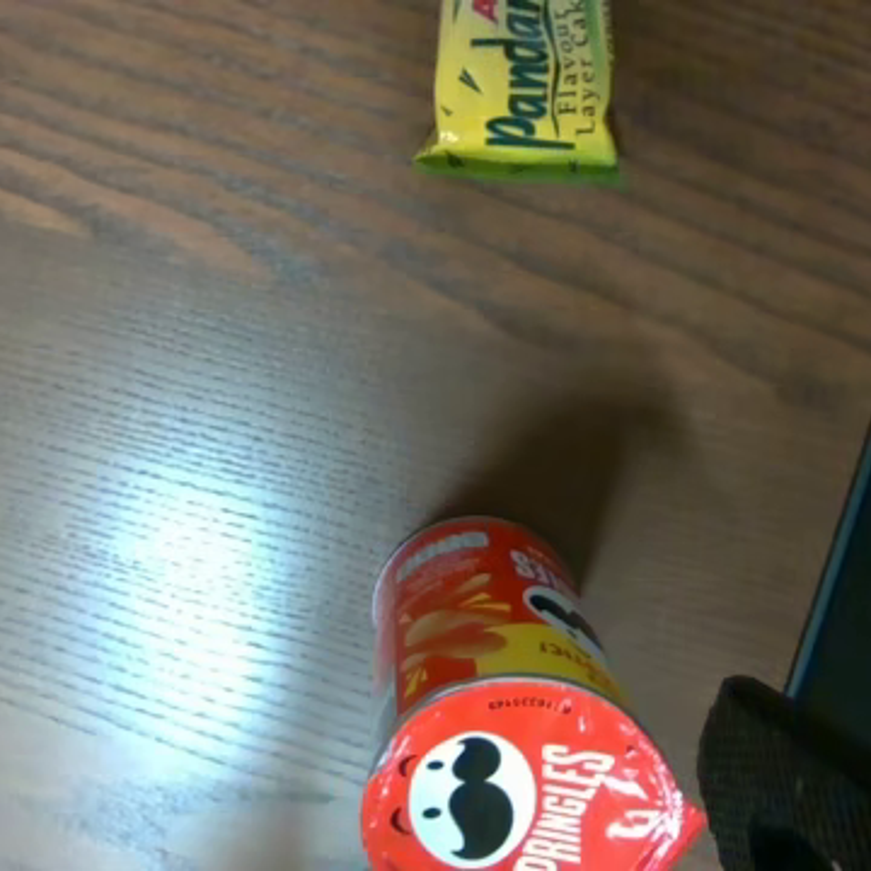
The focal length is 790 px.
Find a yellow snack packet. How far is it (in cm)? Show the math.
Position in the image: (526, 49)
Edge pixels: (436, 89), (608, 89)
Size in pixels = 608 - 436 = 172 px
True size: about 4.6 cm
Distance = focal length * true size / size in pixels = 790 * 4.6 / 172 = 21.1 cm
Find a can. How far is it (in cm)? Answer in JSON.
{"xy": [518, 782], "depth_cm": 17.5}
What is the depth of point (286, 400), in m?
0.26
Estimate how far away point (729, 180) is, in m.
0.23
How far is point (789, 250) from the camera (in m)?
0.23
